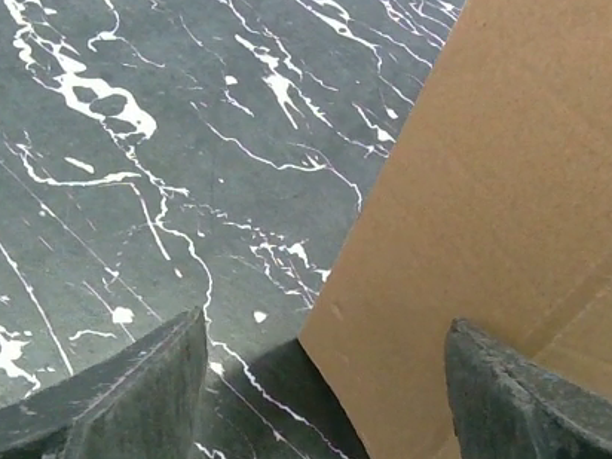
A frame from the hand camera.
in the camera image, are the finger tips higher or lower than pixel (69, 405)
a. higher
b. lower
a.
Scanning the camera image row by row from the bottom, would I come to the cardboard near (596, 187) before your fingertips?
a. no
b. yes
a.
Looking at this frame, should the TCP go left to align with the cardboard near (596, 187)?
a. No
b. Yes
a.
